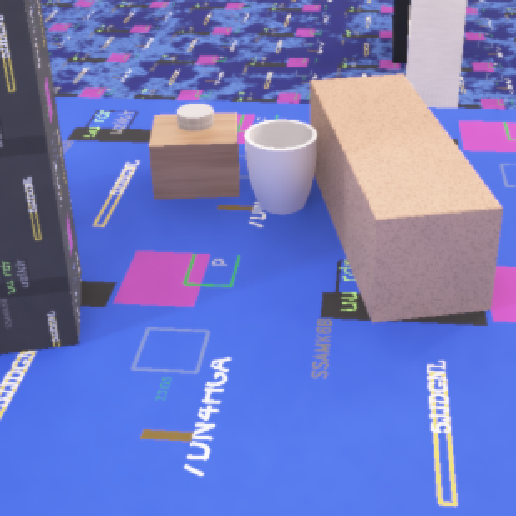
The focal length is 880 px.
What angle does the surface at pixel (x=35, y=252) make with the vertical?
approx. 0 deg
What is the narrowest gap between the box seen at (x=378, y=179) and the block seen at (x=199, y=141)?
approx. 5.8 centimeters
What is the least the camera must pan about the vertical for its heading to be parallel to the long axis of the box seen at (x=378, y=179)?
approx. 6 deg
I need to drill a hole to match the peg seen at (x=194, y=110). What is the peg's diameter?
approx. 2.8 centimeters
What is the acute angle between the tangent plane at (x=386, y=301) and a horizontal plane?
approx. 90 deg
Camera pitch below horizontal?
approx. 33 deg
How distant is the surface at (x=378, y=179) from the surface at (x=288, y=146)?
approx. 14.2 centimeters
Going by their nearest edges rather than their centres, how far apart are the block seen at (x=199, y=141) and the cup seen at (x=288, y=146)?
approx. 0.8 centimeters
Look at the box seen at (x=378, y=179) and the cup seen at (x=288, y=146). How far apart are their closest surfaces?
approx. 0.6 centimeters
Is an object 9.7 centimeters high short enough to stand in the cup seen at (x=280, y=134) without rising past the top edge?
no
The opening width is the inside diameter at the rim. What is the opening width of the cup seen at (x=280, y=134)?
approx. 4.7 centimeters
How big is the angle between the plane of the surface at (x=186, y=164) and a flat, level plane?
approx. 90 deg
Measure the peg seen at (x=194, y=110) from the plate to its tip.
approx. 1.1 centimeters
